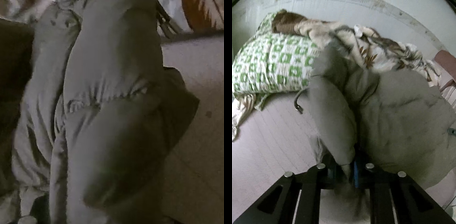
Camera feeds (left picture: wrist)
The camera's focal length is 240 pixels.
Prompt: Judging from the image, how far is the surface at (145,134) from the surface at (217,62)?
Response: About 13.2 inches

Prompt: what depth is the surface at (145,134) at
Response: About 3.2 inches

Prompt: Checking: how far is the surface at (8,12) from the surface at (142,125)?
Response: About 18.7 inches

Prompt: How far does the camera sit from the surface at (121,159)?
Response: About 3.0 inches

